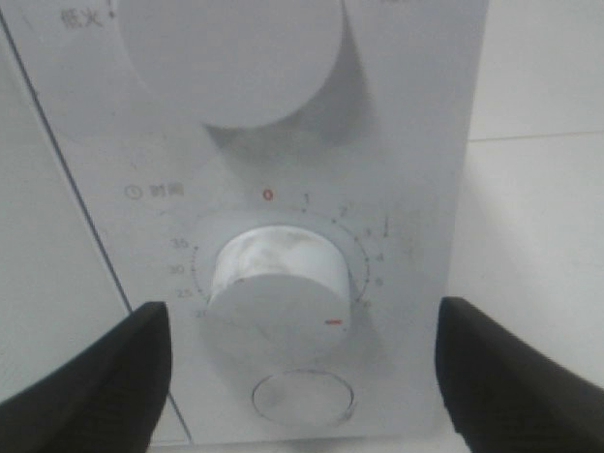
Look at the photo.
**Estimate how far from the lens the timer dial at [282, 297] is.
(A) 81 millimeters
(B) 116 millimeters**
B

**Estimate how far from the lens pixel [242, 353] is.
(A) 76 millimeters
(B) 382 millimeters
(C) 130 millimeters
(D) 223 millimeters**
C

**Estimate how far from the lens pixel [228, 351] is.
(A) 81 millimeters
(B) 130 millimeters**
B

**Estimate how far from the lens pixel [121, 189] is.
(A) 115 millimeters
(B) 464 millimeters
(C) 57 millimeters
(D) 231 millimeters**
A

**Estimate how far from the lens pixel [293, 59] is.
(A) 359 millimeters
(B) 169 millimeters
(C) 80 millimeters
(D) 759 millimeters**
C

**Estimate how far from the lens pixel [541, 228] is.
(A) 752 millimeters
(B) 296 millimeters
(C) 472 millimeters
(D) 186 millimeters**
B

